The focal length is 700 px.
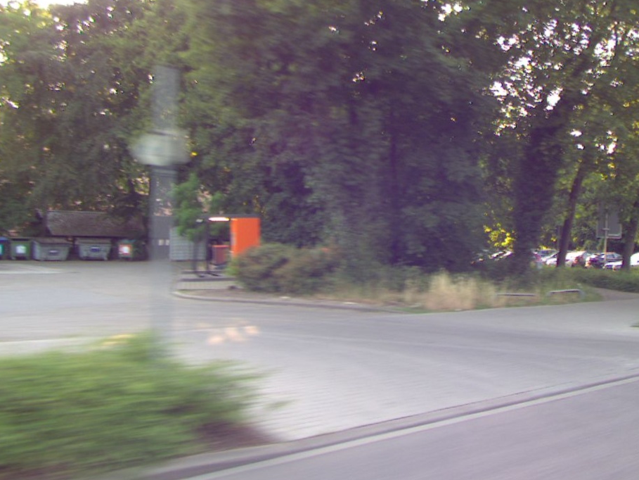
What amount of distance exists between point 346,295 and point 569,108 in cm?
852

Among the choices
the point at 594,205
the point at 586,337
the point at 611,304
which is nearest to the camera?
the point at 586,337

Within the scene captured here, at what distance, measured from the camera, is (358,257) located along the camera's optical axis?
1899 centimetres

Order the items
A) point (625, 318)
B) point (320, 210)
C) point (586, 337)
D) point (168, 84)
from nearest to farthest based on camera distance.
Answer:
point (168, 84)
point (586, 337)
point (625, 318)
point (320, 210)

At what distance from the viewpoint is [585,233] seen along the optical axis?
7068 cm

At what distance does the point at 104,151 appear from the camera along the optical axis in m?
43.6

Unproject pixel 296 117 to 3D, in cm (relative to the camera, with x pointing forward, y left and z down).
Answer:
(1764, 56, -295)

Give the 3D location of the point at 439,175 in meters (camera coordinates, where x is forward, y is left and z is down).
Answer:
(20.09, -3.51, -1.79)

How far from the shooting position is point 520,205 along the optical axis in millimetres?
22785

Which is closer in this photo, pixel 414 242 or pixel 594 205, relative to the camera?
pixel 414 242

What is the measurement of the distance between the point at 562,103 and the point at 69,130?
3083cm

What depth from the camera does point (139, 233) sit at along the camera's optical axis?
49193 millimetres

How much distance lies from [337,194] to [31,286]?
10.3 metres

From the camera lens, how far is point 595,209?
30.7 m

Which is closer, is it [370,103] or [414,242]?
[370,103]

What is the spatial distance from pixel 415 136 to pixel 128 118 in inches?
1058

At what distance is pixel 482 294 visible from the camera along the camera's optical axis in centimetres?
1640

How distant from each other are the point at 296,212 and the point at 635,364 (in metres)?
21.5

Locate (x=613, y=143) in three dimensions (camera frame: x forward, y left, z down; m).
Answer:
(20.43, -8.80, -2.78)

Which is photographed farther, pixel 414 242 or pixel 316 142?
pixel 414 242

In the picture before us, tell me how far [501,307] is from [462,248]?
244 inches

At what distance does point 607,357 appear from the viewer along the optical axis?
9290 mm

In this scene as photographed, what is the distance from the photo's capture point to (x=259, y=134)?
97.7ft
